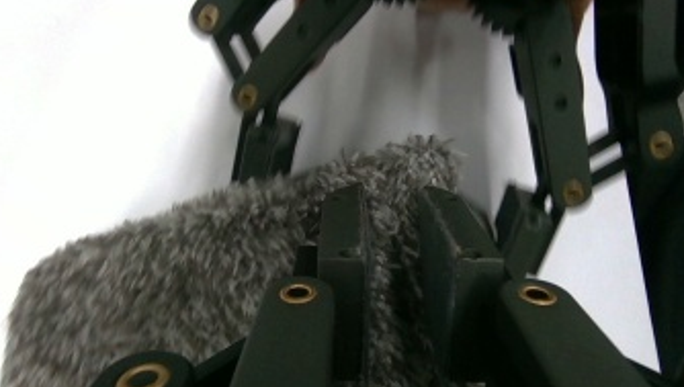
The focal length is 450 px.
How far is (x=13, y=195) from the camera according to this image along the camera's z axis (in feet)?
0.520

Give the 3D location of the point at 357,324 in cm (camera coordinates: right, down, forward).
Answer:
(0.3, 2.2, 7.3)

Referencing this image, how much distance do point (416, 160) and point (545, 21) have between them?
0.046 metres

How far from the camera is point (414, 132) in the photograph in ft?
0.565

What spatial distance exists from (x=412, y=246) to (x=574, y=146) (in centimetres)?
5.2

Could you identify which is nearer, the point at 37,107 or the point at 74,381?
the point at 74,381

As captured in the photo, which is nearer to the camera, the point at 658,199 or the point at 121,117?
the point at 121,117

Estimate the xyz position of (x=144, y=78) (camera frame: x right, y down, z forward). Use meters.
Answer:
(-0.079, -0.046, 0.178)

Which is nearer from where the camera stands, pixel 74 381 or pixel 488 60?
pixel 74 381

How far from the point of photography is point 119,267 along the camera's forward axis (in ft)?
0.310

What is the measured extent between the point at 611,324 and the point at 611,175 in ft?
0.202

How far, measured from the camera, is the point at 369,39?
0.189m

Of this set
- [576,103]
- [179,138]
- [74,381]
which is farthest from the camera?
[179,138]

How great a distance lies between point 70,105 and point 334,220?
0.141 m

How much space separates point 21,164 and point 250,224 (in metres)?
0.116

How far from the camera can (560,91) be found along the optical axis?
108 mm

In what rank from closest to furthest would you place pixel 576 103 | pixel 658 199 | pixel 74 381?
pixel 74 381, pixel 576 103, pixel 658 199

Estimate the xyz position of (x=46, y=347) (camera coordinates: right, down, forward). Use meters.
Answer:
(-0.058, 0.030, 0.088)

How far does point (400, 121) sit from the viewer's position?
174 mm

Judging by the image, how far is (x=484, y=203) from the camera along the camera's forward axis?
16.2cm

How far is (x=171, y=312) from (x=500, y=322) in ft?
0.210

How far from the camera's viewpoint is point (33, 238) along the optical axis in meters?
0.153

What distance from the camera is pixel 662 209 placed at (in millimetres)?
255
